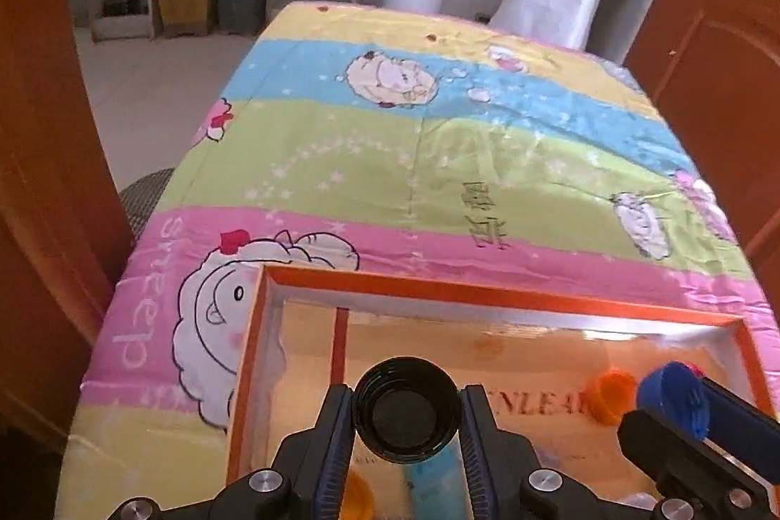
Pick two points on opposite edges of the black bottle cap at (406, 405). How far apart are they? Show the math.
Actual size ≈ 3.1 cm
Endpoints: (403, 356), (411, 463)
Apparent size = sqrt((411 - 403)^2 + (463 - 356)^2) = 107 px
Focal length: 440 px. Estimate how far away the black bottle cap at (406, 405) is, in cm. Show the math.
Distance from the camera = focal length * actual size / apparent size = 440 * 3.1 / 107 = 12.7 cm
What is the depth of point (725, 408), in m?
0.117
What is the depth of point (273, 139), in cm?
29.0
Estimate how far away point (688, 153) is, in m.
0.736
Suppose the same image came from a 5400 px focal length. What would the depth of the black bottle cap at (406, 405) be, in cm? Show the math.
Distance from the camera = focal length * actual size / apparent size = 5400 * 3.1 / 107 = 156.4 cm
